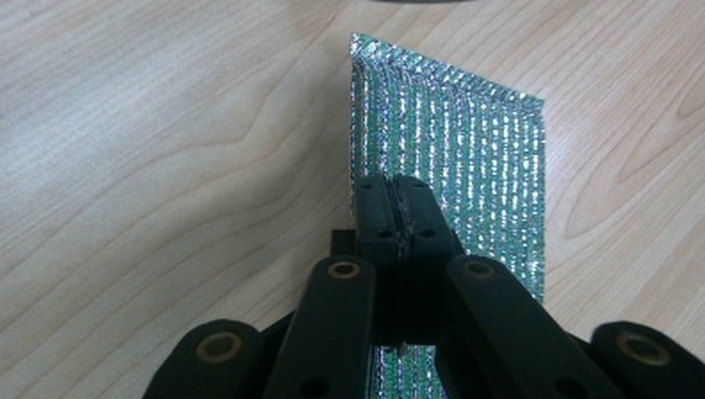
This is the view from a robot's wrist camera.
range point 234,22 to the pouch @ 472,161 = 10.0 cm
estimated depth of the pouch @ 472,161 = 14.5 cm
depth of point 255,141 = 13.8 cm
distance from camera to point 510,27 = 16.4 cm
range to point 342,319 = 6.1 cm
